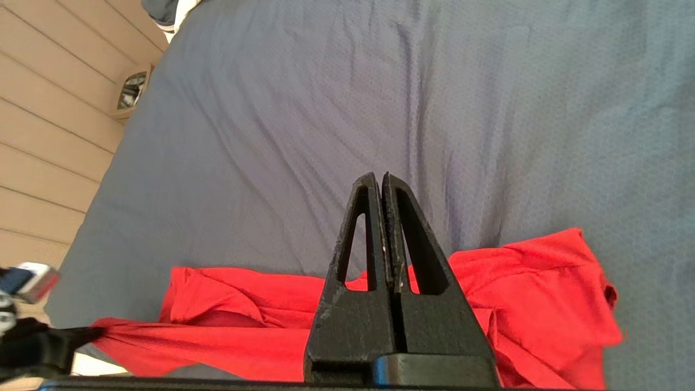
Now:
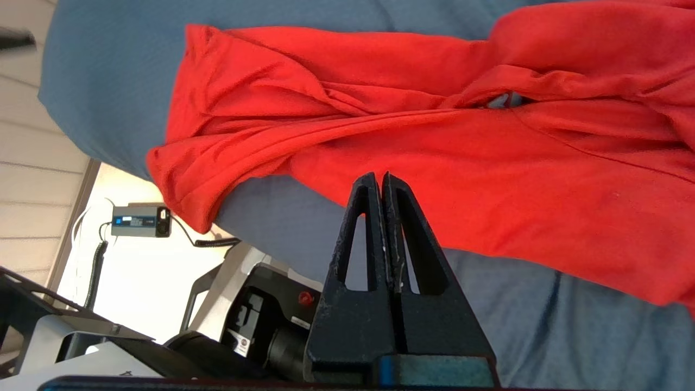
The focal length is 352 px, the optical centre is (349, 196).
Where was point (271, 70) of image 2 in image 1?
[228, 300]
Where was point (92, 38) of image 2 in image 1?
[100, 269]
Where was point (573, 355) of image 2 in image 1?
out of view
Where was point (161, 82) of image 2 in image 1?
[151, 304]
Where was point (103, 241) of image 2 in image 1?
out of view
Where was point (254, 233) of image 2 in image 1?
out of view
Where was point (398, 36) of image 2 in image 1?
[305, 278]
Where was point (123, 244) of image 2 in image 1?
out of view
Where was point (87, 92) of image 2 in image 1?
[91, 310]
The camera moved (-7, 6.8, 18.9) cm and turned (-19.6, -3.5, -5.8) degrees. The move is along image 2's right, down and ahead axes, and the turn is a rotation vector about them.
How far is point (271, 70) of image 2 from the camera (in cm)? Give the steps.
Same point in image 1: (228, 300)
Lens distortion: small
Without the rotation = (228, 300) rotated by (19.6, 3.5, 5.8) degrees = (252, 165)
Disparity in y = 165 - 70 = 95 px
Pixels from centre = 165 - 196 = -31 px
Depth = (focal length * move down - pixels from centre * move ahead) / disparity = (352 * 6.8 - (-31) * 18.9) / 95 = (2393.6 - (-585.9)) / 95 = 2979.5 / 95 = 31.4 cm
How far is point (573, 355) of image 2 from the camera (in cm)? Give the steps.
Same point in image 1: out of view, so can't triangulate
Depth by eye ~ 22.9 cm
